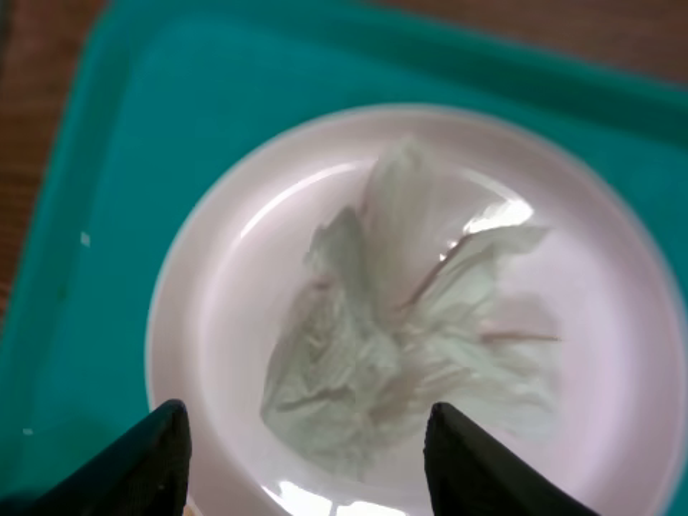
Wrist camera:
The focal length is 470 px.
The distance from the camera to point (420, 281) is 180 millimetres.
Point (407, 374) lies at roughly 182 millimetres from the camera.
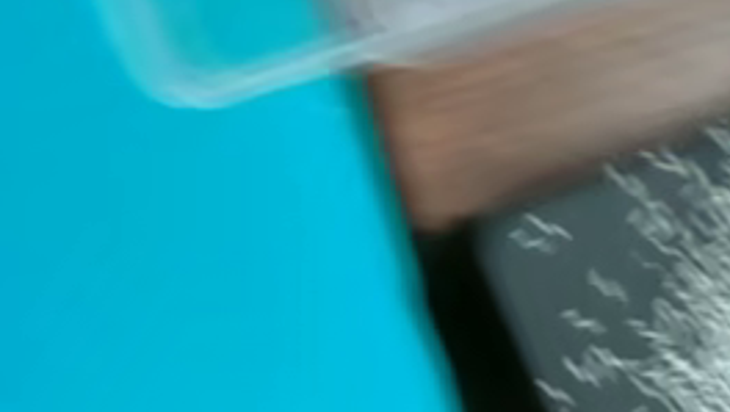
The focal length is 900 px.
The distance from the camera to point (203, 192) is 380 millimetres.
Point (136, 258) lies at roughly 406 millimetres from the camera.
